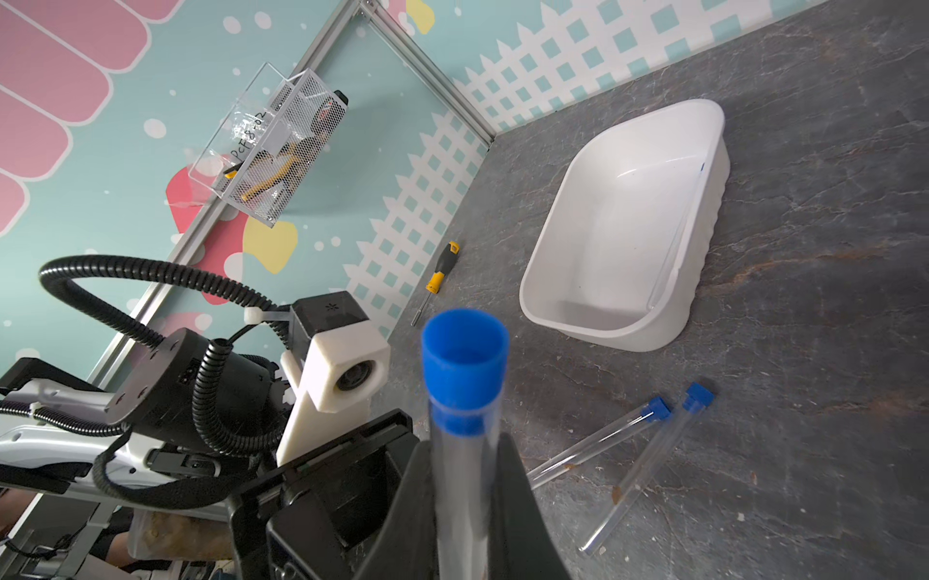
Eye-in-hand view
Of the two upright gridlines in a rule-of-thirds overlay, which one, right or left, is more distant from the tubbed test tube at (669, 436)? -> left
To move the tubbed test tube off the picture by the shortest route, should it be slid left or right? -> right
